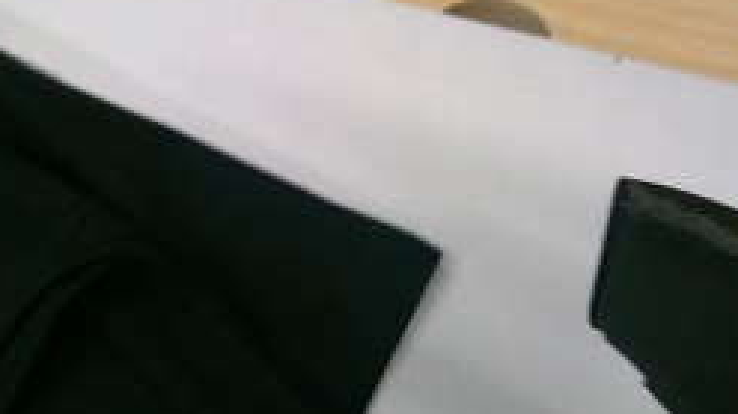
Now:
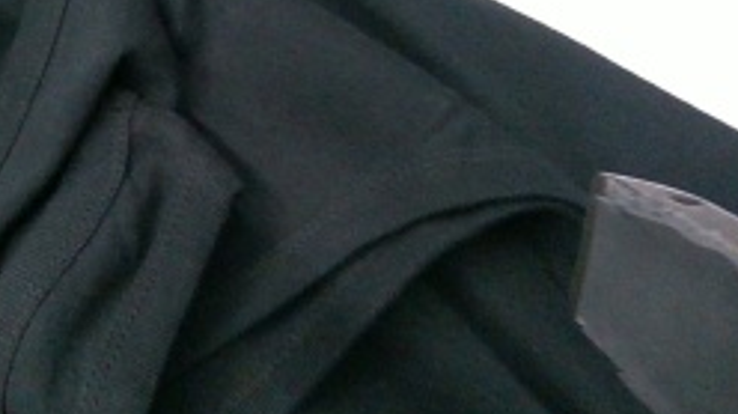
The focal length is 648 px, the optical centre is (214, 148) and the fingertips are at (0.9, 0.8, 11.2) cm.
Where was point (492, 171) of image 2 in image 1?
[93, 242]
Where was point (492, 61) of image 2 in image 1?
[119, 161]
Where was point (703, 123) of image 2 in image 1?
[269, 181]
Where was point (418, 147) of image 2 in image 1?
[53, 235]
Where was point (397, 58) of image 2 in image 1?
[41, 170]
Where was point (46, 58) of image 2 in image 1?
out of view
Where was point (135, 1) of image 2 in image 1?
out of view
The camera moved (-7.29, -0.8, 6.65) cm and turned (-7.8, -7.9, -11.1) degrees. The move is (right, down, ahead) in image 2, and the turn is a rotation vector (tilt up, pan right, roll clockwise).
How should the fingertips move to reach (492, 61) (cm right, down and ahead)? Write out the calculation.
Same point in image 1: (119, 161)
Lens distortion: small
Without the rotation = (119, 161) rotated by (7.8, 7.9, 11.1) degrees = (216, 63)
Disparity in x = 216 − 492 = -276 px
Pixels from centre = 216 − 214 = 2 px
Depth = (focal length × move right − pixels from centre × move ahead) / disparity = (648 × (-7.29) − 2 × 6.65) / (-276) = (-4723.92 − 13.3) / (-276) = -4737.22 / (-276) = 17.2 cm
Right of the camera = (x − centre x) × depth / focal length = (492 − 214) × 17.2 / 648 = 7.4 cm
Down from the camera = (y − centre y) × depth / focal length = (61 − 148) × 17.2 / 648 = -2.3 cm
From the fingertips = (right, down, depth) − fingertips = (7.4, -2.3, 17.2) − (0.9, 0.8, 11.2) = (6.5, -3.1, 6.0) cm
Between the fingers? no
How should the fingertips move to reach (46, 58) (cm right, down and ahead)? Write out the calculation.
Same point in image 1: out of view, so can't triangulate
Depth ≈ 18.7 cm
Right of the camera = (x − centre x) × depth / focal length = (46 − 214) × 18.7 / 648 = -4.8 cm
Down from the camera = (y − centre y) × depth / focal length = (58 − 148) × 18.7 / 648 = -2.6 cm
From the fingertips = (right, down, depth) − fingertips = (-4.8, -2.6, 18.7) − (0.9, 0.8, 11.2) = (-5.7, -3.4, 7.5) cm
Between the fingers? no
